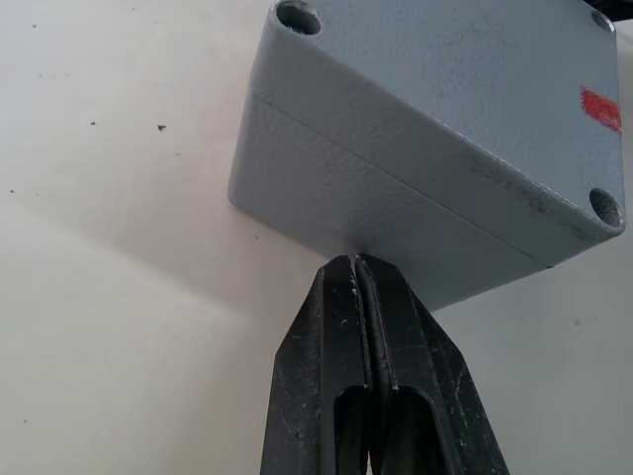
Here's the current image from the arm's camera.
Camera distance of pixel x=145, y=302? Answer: 8.7cm
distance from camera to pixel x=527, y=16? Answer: 8.8cm
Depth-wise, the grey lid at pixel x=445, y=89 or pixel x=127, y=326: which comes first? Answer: The grey lid at pixel x=445, y=89
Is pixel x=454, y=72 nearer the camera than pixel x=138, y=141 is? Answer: Yes
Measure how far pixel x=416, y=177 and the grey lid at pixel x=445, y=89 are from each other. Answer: 1.5cm
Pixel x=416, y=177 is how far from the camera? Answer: 6.9cm
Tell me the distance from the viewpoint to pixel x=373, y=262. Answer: 8.8cm
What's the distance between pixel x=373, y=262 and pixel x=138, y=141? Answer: 6.9cm
